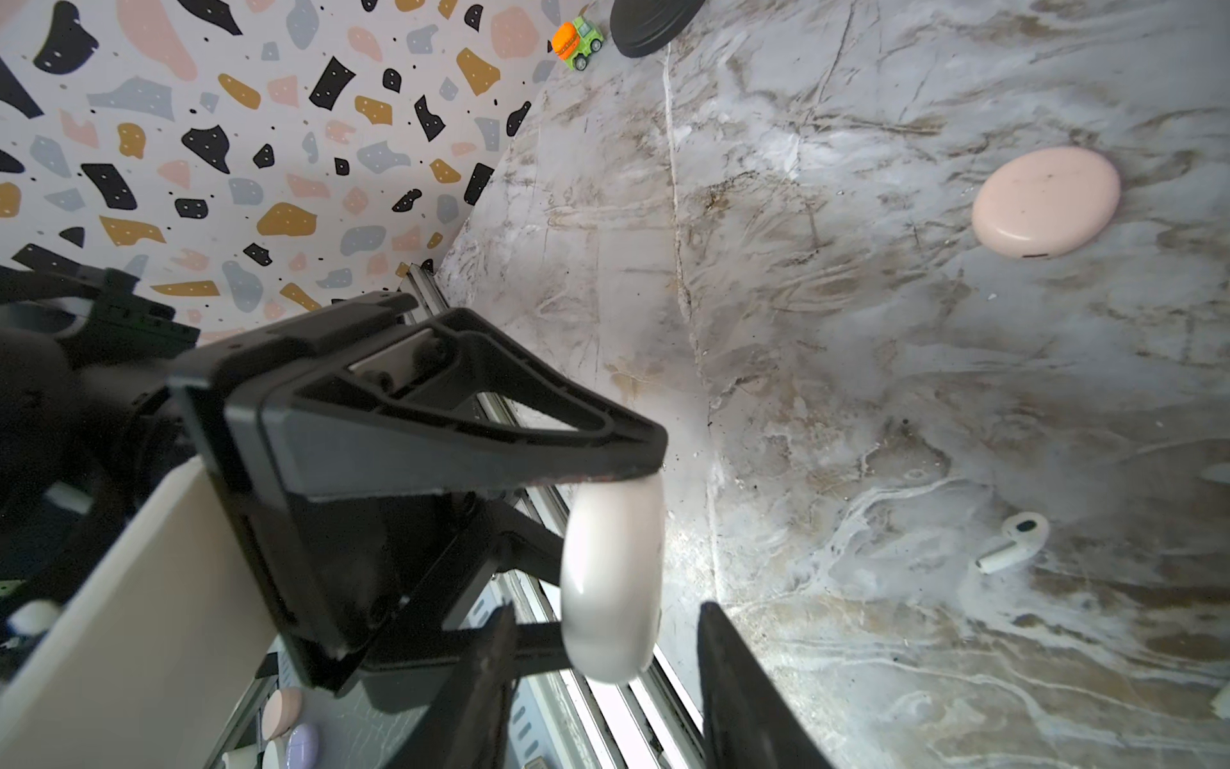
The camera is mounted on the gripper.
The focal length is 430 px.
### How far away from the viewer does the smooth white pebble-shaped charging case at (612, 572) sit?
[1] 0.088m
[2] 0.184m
1

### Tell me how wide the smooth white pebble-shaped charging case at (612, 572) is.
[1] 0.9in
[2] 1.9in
1

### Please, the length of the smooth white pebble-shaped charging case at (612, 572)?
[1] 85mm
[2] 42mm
2

